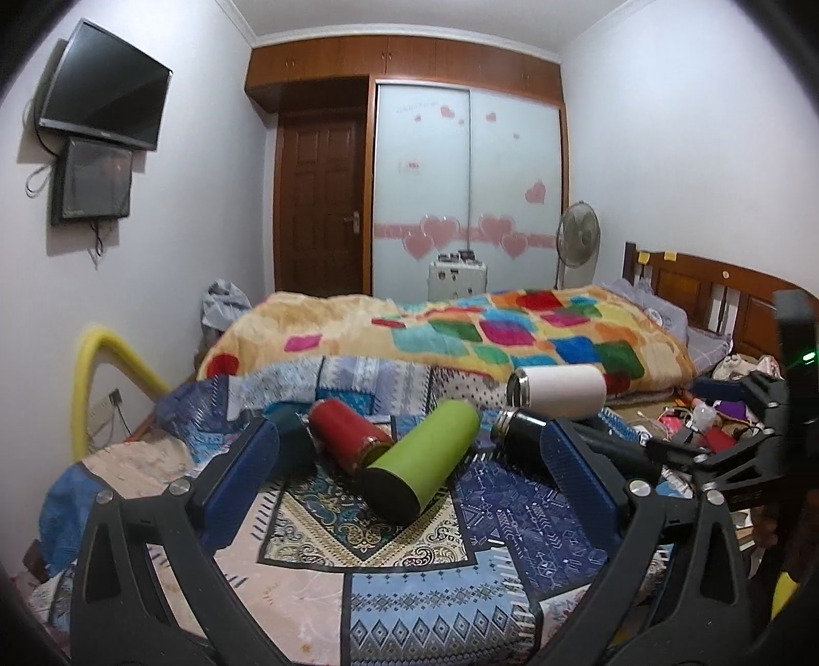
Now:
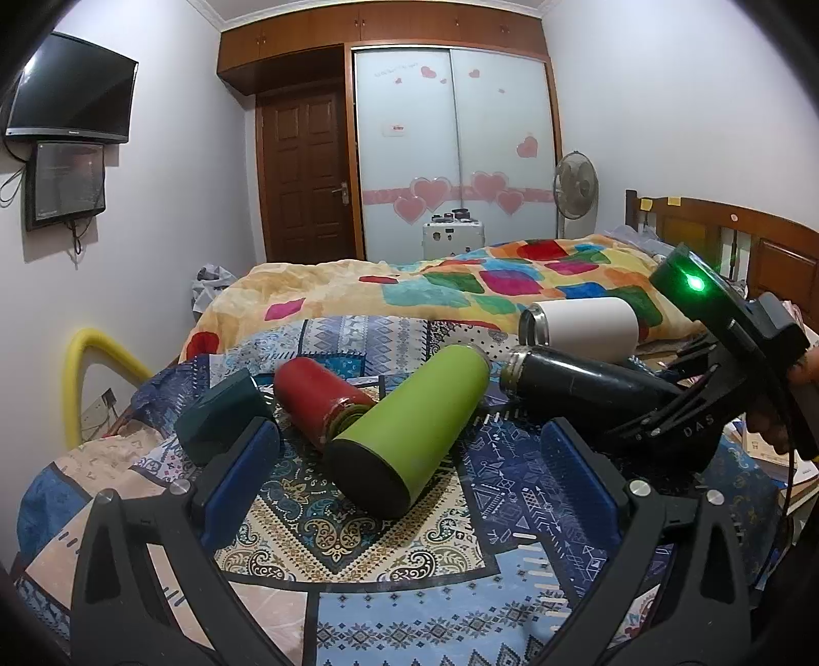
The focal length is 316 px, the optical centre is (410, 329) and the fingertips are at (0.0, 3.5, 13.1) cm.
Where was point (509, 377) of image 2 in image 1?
[498, 431]
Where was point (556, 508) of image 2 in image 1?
[520, 525]
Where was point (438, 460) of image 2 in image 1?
[438, 486]
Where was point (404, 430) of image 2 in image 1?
[418, 464]
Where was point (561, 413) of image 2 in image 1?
[531, 458]
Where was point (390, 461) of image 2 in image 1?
[410, 485]
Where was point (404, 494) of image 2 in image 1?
[417, 508]
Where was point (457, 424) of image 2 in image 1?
[453, 462]
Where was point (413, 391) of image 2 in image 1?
[424, 436]
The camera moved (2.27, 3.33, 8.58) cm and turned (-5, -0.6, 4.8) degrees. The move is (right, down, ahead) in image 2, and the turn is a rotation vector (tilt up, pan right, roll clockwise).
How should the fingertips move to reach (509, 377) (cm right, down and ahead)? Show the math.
In image 1: (498, 431)
Lens distortion: too large to triangulate
Depth: about 26.8 cm
Right of the camera: about 8.8 cm
Down from the camera: about 4.2 cm
Offset = (right, down, depth) - fingertips = (8.8, 4.2, 26.8) - (0.0, 3.5, 13.1) = (8.8, 0.7, 13.7) cm
Would closing now pinch that exact spot? no
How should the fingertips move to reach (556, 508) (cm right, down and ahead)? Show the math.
In image 1: (520, 525)
Lens distortion: too large to triangulate
Depth: about 17.0 cm
Right of the camera: about 9.8 cm
Down from the camera: about 12.0 cm
Offset = (right, down, depth) - fingertips = (9.8, 12.0, 17.0) - (0.0, 3.5, 13.1) = (9.8, 8.5, 3.9) cm
Would closing now pinch that exact spot? no
